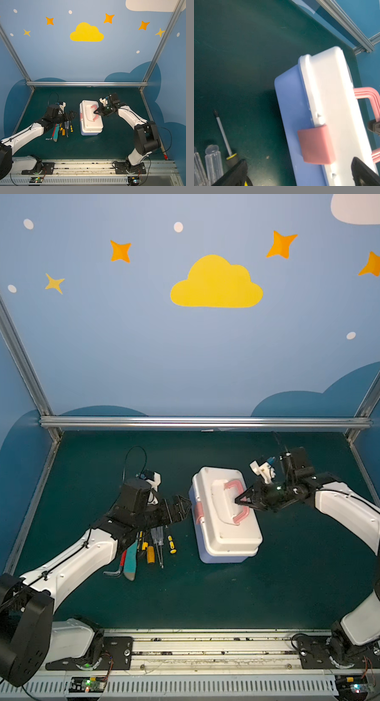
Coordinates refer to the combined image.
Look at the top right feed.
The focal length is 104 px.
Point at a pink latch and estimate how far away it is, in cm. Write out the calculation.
Pixel: (314, 145)
Edges: (301, 150), (332, 143)
Span in the image = sqrt((332 - 301)^2 + (150 - 143)^2) = 32 px
True span ≈ 4.6 cm
Distance from the camera = focal length * true span / span in the image = 104 * 4.6 / 32 = 14.9 cm
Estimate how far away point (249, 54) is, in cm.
22.0
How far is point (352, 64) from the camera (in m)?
0.595
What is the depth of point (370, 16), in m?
0.465
